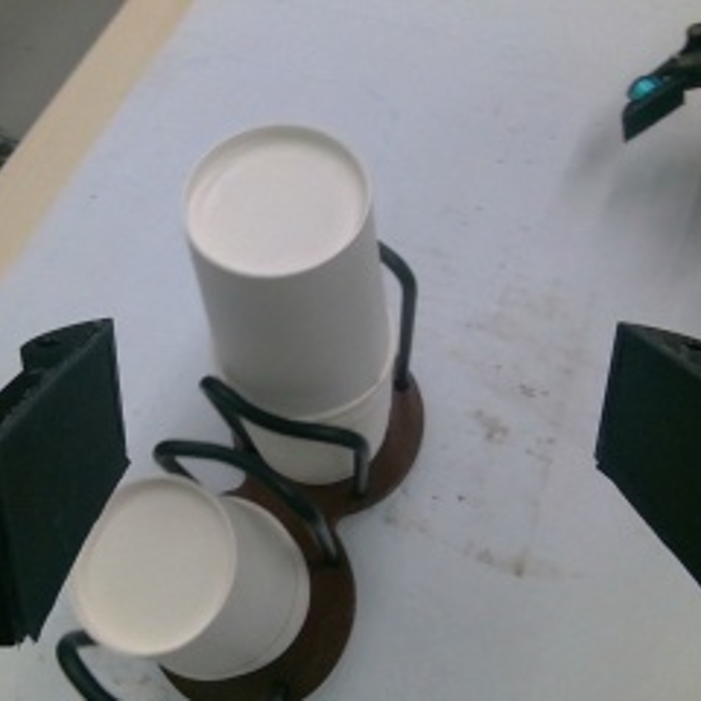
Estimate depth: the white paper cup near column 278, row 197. The camera is 19.2 cm from the white paper cup near column 278, row 197.
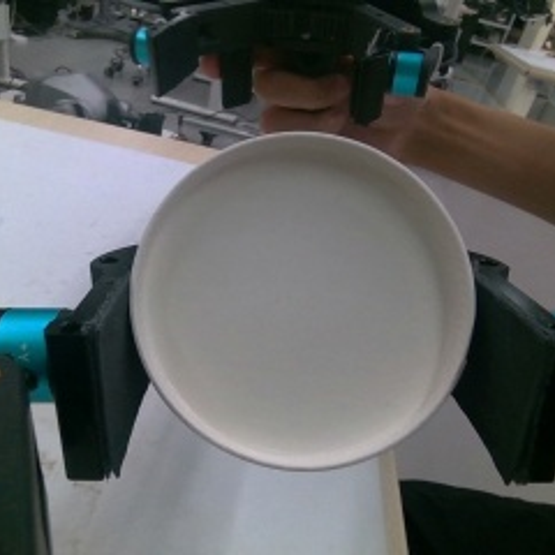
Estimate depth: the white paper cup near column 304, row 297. The camera is 8.8 cm from the white paper cup near column 304, row 297.
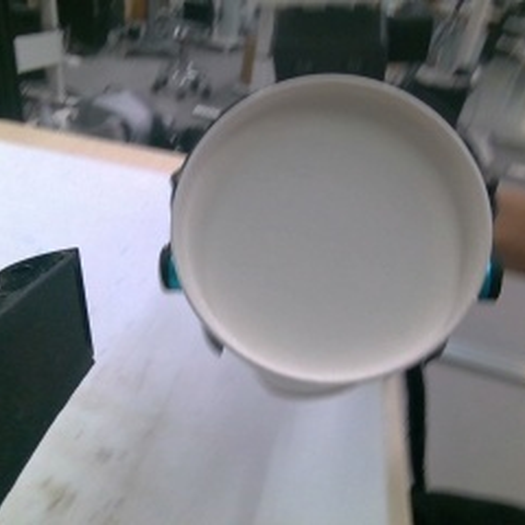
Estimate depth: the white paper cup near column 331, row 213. The camera is 9.4 cm from the white paper cup near column 331, row 213.
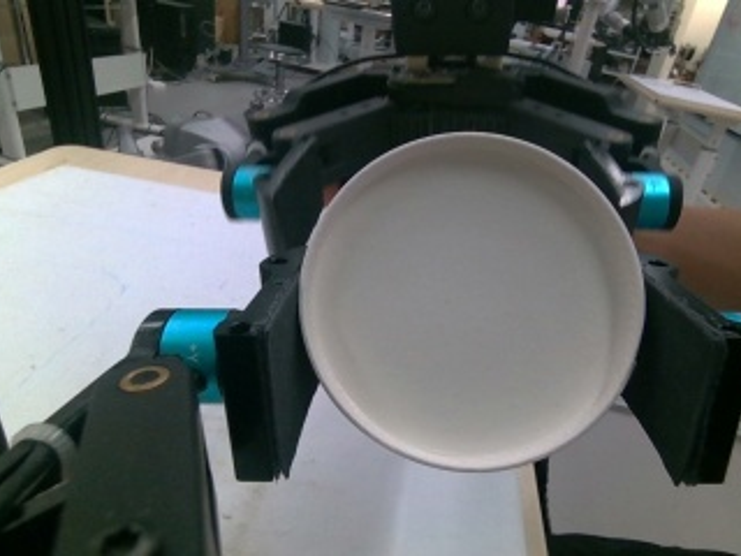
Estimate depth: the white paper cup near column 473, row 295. The camera is 8.9 cm from the white paper cup near column 473, row 295.
